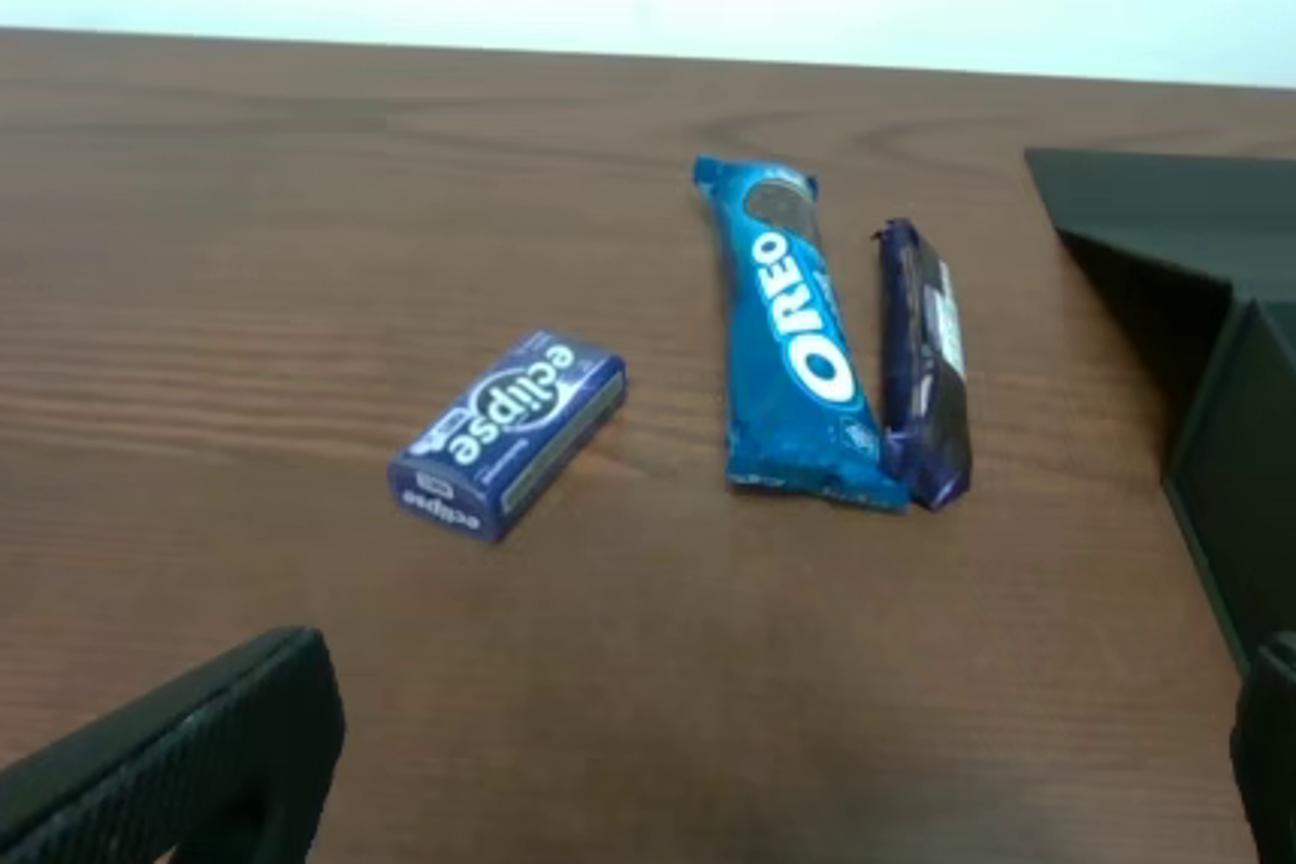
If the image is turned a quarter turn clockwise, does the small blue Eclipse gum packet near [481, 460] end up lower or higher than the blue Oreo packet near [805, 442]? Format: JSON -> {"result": "higher"}
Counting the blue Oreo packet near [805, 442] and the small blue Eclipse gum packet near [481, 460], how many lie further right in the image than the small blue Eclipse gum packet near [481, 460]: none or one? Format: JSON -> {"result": "one"}
